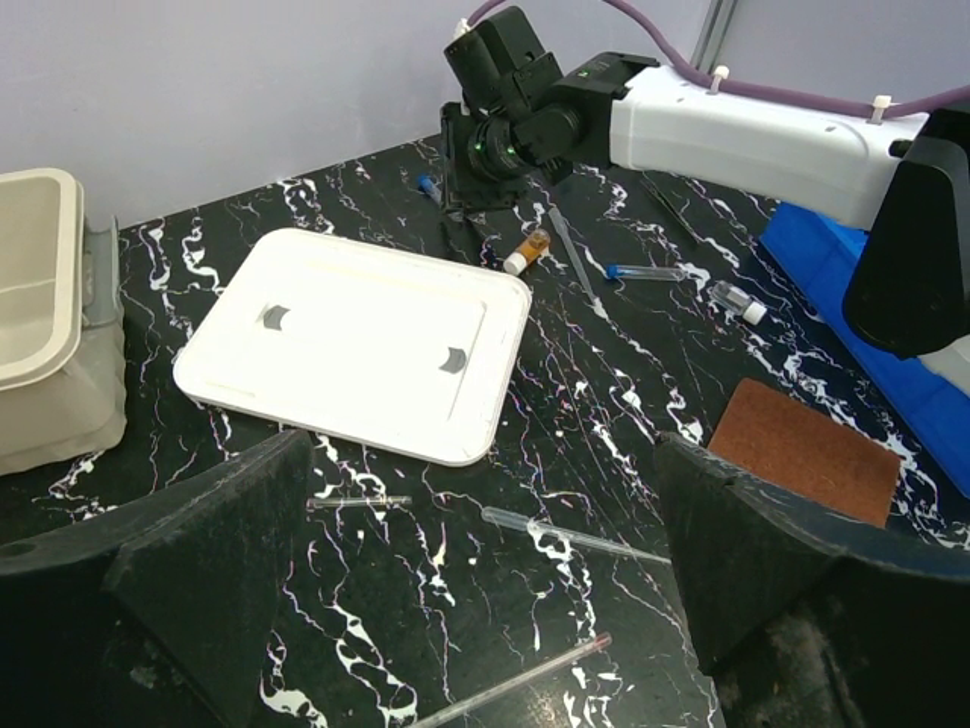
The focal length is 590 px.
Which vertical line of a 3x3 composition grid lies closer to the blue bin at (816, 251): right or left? right
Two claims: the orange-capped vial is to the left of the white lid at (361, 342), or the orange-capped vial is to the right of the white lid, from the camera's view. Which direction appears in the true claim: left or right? right
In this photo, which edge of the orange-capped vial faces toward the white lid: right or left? left
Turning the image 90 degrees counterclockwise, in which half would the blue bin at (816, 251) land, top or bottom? top
